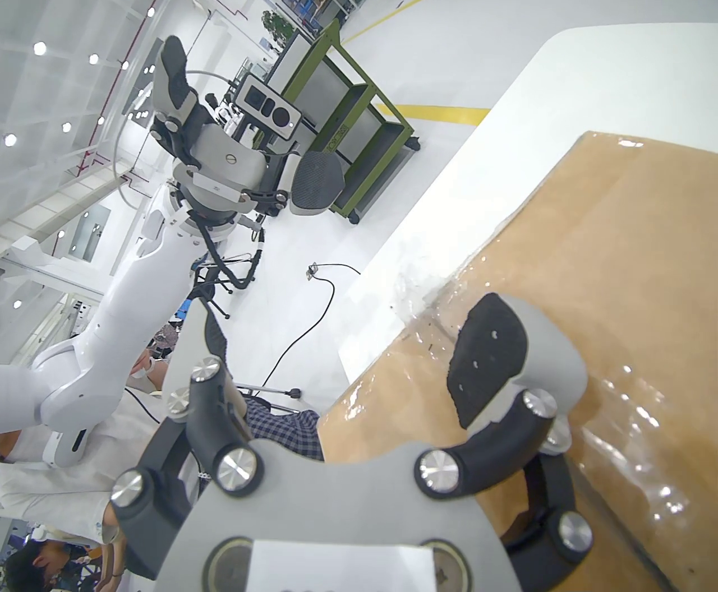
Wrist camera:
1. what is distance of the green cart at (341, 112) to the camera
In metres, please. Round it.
1.51 metres
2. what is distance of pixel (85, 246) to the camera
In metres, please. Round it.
4.71 metres
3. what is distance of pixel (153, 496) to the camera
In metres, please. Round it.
0.06 metres
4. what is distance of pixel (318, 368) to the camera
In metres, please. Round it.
1.50 metres
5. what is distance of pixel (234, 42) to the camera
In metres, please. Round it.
4.50 metres
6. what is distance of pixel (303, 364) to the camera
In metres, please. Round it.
1.61 metres
